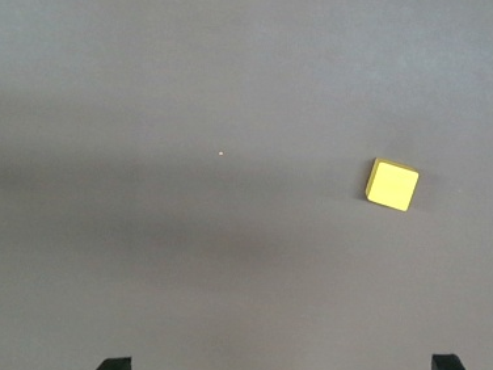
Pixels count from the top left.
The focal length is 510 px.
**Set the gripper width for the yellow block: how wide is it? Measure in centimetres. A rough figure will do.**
About 5 centimeters, judging by the image.

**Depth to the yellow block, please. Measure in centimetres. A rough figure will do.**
61 centimeters, roughly.

